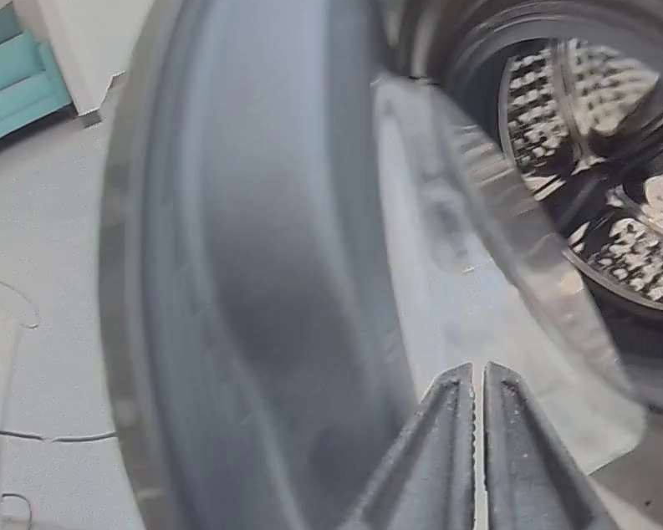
1. checking depth order, the surface at (655, 499) or the surface at (660, 39) nearer the camera?
The surface at (660, 39).
2. Please tell me the depth of the surface at (548, 1) as seen from the camera. (Unit: inches)
About 8 inches.
3. Could you work out the distance between the surface at (393, 2) and the surface at (655, 499)? (Unit: inches)
About 23 inches.
4. I'd like the distance from the camera to the surface at (660, 23). (Unit: inches)
About 6 inches.
5. Is the surface at (451, 22) located more distant from the camera compared to the surface at (393, 2)?
No.
6. Is distance camera to the surface at (393, 9) smaller than 9 inches?
No.
7. Taking depth into account, what's the distance between the surface at (548, 1) and the surface at (393, 9)? (Unit: inches)
About 7 inches.
